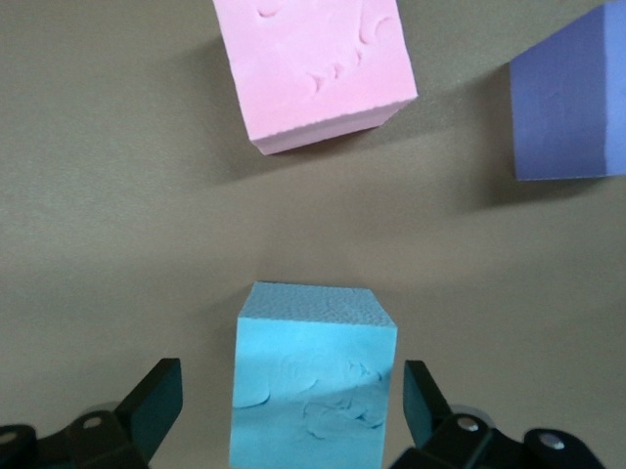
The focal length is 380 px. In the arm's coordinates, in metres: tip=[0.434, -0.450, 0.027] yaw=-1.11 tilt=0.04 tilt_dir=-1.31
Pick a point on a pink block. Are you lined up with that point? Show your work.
Pink block: at (313, 68)
Going straight down, the gripper lands at: (292, 381)
Gap right in the picture ≈ 0.011 m
Gap up in the picture ≈ 0.122 m
Picture right, in the arm's axes = (cos(yaw), sin(yaw)) = (cos(-1.11), sin(-1.11)) = (0.445, -0.896)
Picture up, in the arm's axes = (-sin(yaw), cos(yaw)) = (0.896, 0.445)
Move = gap right · picture right + gap up · picture up = 0.011 · (0.445, -0.896) + 0.122 · (0.896, 0.445) = (0.114, 0.044) m
Target = tip + move = (0.434, -0.450) + (0.114, 0.044) = (0.548, -0.406) m
Length of the move = √(0.114² + 0.044²) = 0.122 m
Lined up (within 0.02 m)? 0.122 ≥ 0.02, so no
